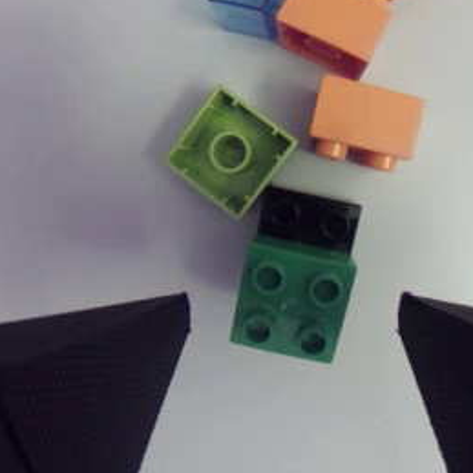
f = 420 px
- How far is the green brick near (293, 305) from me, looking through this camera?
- Around 11.5 cm
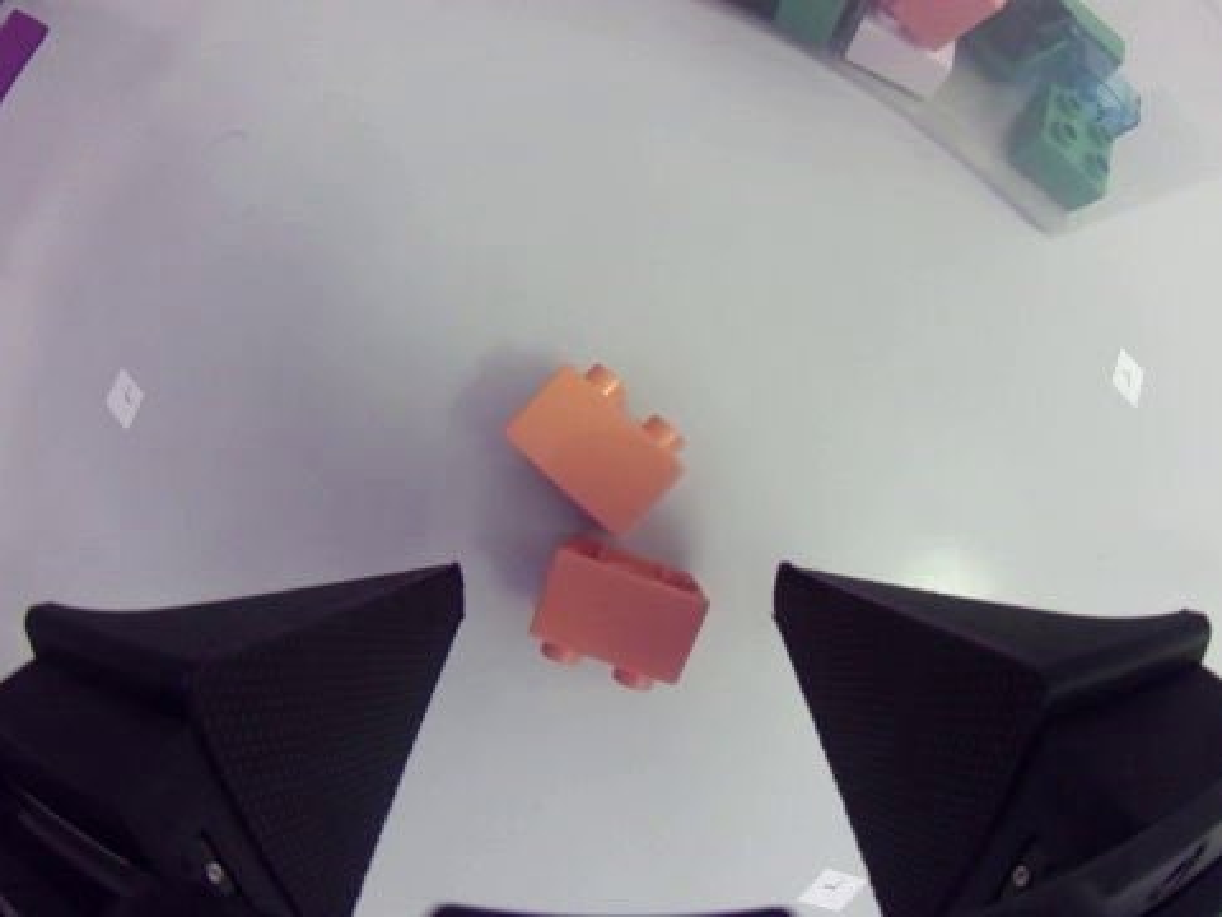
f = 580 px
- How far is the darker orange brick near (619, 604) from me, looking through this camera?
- Around 10.8 cm
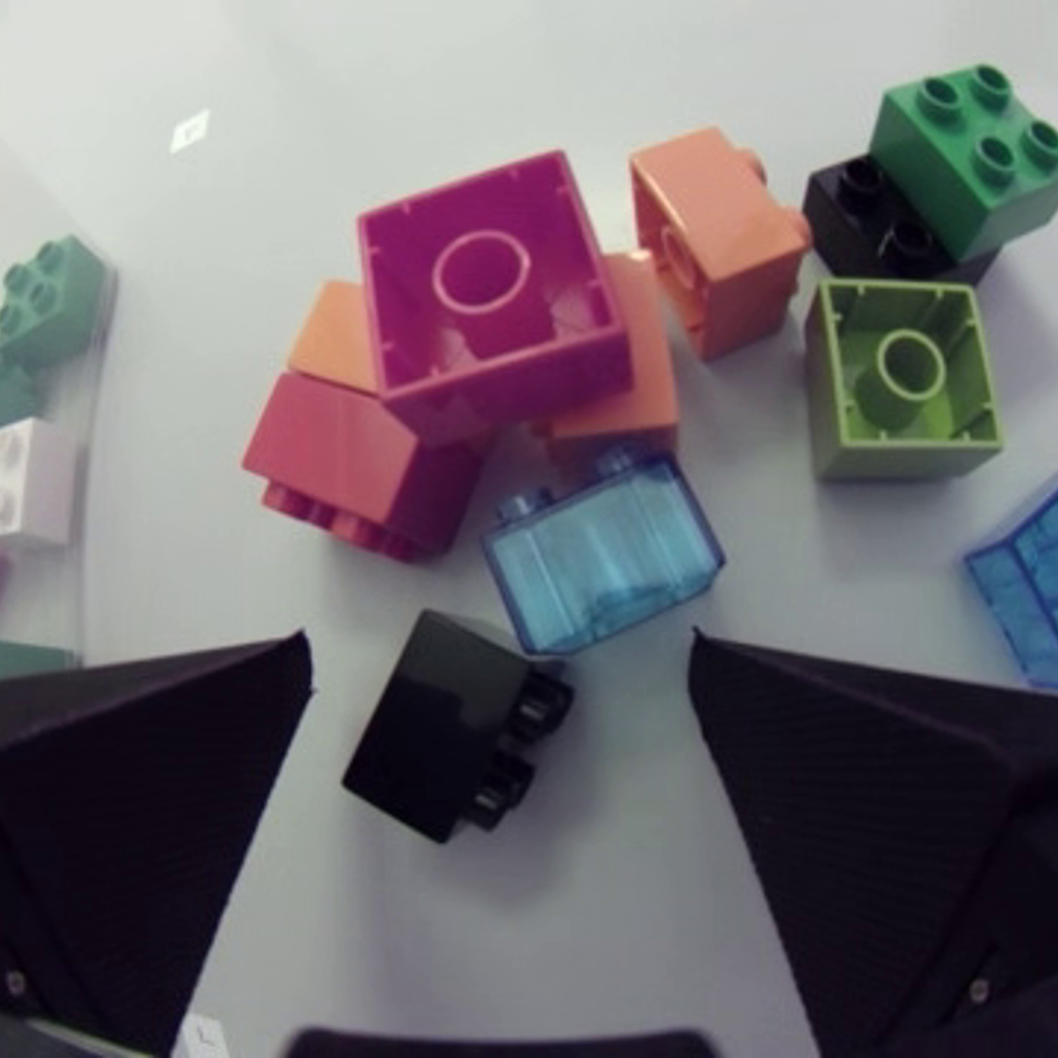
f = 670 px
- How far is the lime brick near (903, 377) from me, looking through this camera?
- Around 10.6 cm
